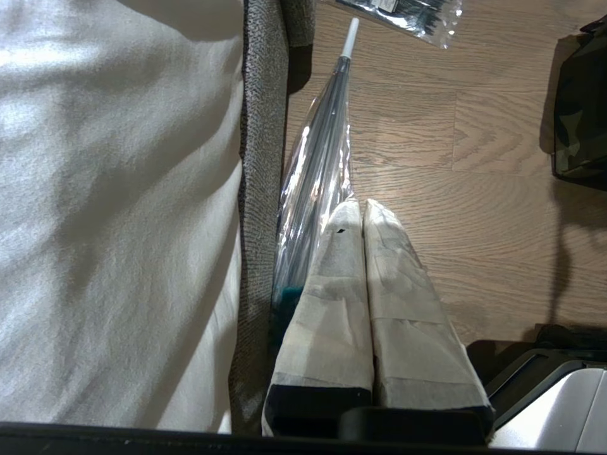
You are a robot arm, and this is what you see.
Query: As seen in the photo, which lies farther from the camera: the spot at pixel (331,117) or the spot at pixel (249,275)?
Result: spot at pixel (331,117)
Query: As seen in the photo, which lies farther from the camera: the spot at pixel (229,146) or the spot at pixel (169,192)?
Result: spot at pixel (229,146)
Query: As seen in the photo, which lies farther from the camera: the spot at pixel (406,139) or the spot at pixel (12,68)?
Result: spot at pixel (406,139)
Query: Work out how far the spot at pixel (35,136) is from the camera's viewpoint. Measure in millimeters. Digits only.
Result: 112
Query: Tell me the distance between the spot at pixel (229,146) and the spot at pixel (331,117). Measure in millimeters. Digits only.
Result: 391
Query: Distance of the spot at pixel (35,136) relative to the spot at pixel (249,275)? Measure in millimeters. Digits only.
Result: 249
